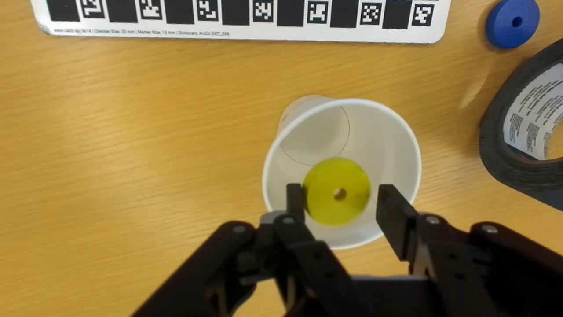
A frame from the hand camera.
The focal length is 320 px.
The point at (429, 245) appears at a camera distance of 10 cm.
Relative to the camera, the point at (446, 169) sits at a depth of 30 cm.
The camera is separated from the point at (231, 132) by 27 cm.
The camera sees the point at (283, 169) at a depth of 26 cm.
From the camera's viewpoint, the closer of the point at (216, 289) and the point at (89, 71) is the point at (216, 289).
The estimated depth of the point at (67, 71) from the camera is 25 cm.
